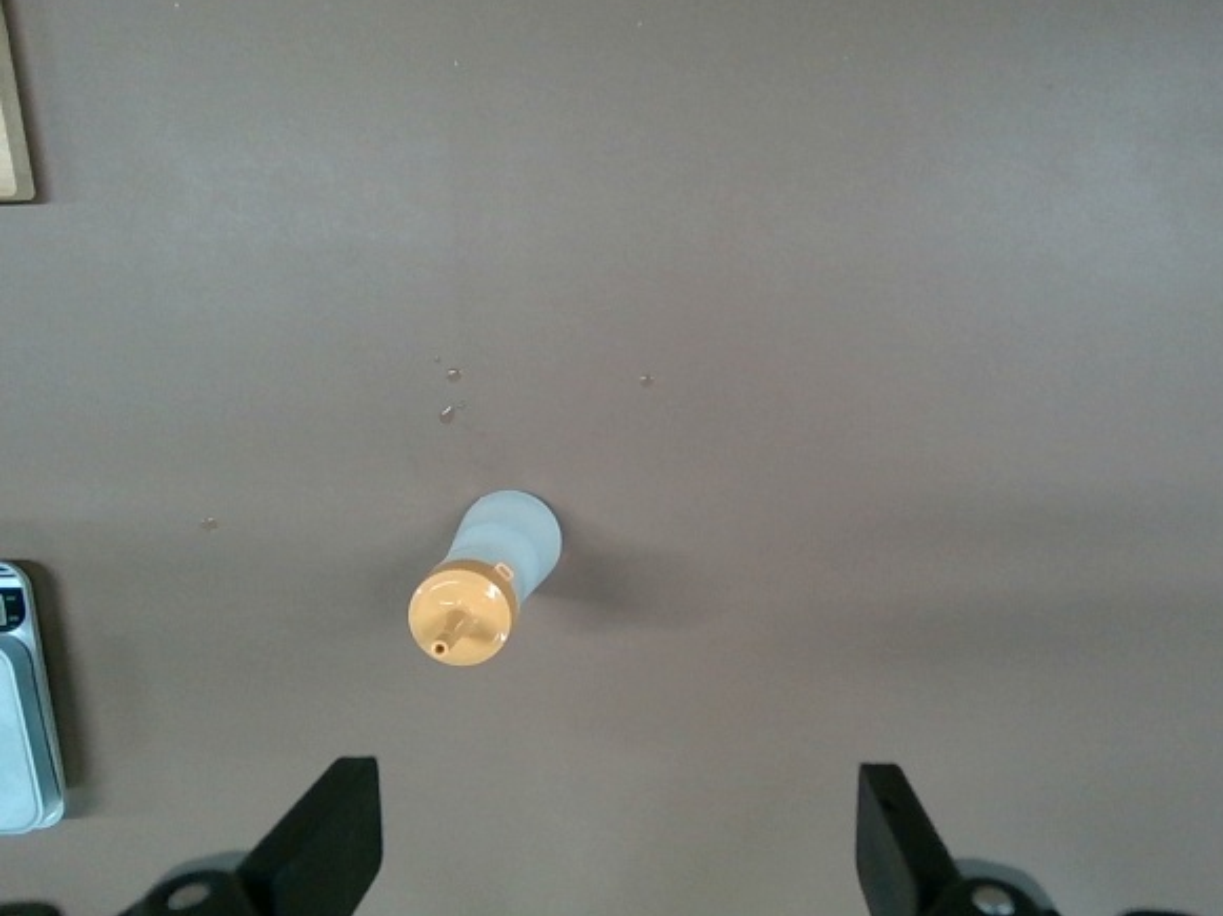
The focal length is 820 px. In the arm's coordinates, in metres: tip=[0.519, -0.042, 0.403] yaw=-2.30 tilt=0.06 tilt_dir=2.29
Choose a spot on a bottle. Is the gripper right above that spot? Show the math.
Bottle: pixel (508, 542)
Where the gripper would land: (661, 469)
Error right in the picture: about -0.089 m
Error up in the picture: about -0.028 m
Picture right, in the arm's axes = (cos(yaw), sin(yaw)) = (cos(-2.30), sin(-2.30)) = (-0.666, -0.746)
Picture up, in the arm's axes = (-sin(yaw), cos(yaw)) = (0.746, -0.666)
Move = error right * picture right + error up * picture up = -0.089 * (-0.666, -0.746) + (-0.028) * (0.746, -0.666) = (0.038, 0.085) m
Target = tip + move = (0.519, -0.042) + (0.038, 0.085) = (0.557, 0.043) m
Length of the move = sqrt(0.038^2 + 0.085^2) = 0.093 m
Lined up (within 0.02 m)? 0.093 >= 0.02, so no
